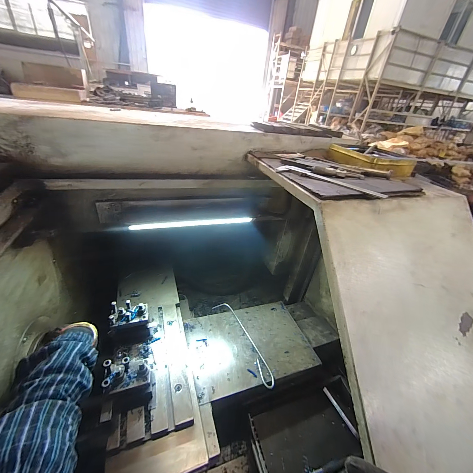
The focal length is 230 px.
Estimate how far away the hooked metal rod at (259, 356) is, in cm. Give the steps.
Edges: (218, 304), (274, 386)
Physical span ≈ 35.3 cm
Span in the image = √((274 - 218)² + (386 - 304)²) = 99 px
Depth = focal length × physical span / span in the image = 230 × 35.3 / 99 = 82.0 cm
